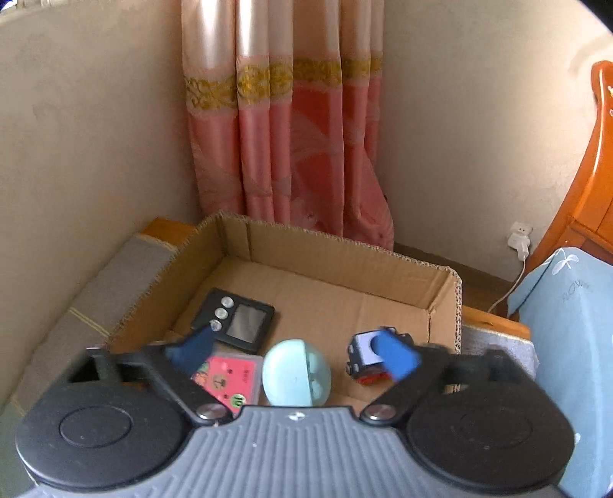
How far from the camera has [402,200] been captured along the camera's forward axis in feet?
3.080

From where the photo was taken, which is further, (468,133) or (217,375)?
(468,133)

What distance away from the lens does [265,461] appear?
0.039m

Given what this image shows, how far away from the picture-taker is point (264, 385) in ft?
0.643

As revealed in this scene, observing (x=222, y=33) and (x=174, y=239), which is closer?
(x=222, y=33)

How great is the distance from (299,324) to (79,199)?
0.998ft

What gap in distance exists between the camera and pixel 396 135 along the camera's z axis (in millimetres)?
792

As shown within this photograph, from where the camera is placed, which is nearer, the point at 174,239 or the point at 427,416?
the point at 427,416

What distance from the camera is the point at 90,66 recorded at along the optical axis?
206 mm

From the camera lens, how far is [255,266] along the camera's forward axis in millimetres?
317

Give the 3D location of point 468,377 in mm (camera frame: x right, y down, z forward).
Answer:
(55, 37, 73)

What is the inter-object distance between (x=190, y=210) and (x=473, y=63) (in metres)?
0.840

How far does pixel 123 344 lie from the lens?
193mm

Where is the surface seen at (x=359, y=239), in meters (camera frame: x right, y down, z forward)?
(0.173, -0.064, 0.769)

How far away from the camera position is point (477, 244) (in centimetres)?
92.0

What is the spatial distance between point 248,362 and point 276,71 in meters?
0.347

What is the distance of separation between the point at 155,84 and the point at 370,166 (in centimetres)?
60.9

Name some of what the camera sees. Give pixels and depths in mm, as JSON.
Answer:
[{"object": "toy car", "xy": [367, 360], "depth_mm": 190}, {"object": "pink card", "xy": [225, 377], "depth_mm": 211}, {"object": "pale blue egg", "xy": [295, 373], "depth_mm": 188}, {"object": "box", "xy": [345, 268], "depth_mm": 281}]
